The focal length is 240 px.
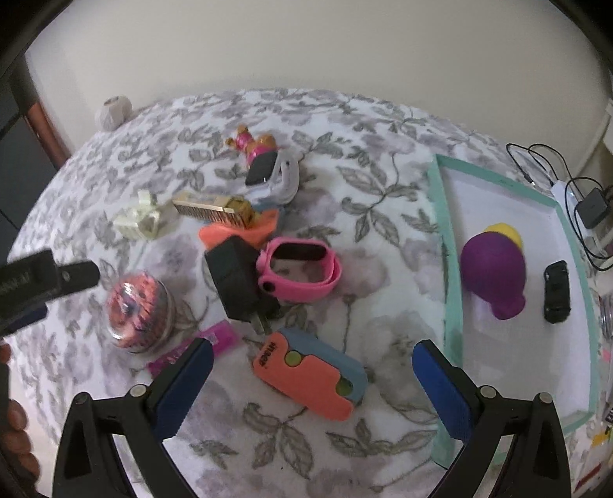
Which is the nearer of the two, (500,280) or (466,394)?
(466,394)

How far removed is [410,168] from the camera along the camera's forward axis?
251mm

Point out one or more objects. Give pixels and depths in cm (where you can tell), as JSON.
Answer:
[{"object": "pink band", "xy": [299, 274]}, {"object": "gold box", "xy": [213, 207], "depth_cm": 17.7}, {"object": "teal-rimmed tray", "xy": [439, 212], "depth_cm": 20.0}, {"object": "white smartwatch", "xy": [276, 174], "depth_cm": 19.4}, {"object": "black toy car", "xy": [557, 292]}, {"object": "black charger", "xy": [238, 281], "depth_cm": 14.4}]

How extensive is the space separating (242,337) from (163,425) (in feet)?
0.359

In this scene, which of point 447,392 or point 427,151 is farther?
point 427,151

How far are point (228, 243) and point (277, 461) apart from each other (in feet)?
0.504

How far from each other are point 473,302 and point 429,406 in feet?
0.303

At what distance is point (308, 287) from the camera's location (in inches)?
5.77

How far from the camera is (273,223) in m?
0.189

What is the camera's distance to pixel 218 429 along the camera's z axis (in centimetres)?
12.5

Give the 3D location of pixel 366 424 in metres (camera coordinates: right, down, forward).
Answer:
(0.040, 0.115, 0.125)

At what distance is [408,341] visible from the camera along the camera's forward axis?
154mm

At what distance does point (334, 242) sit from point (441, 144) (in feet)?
0.761

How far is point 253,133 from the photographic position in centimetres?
30.3

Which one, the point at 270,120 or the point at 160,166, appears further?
the point at 270,120

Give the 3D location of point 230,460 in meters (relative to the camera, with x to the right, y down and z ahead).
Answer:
(-0.055, 0.145, 0.112)

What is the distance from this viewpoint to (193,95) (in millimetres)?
468

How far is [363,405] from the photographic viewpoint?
13.3cm
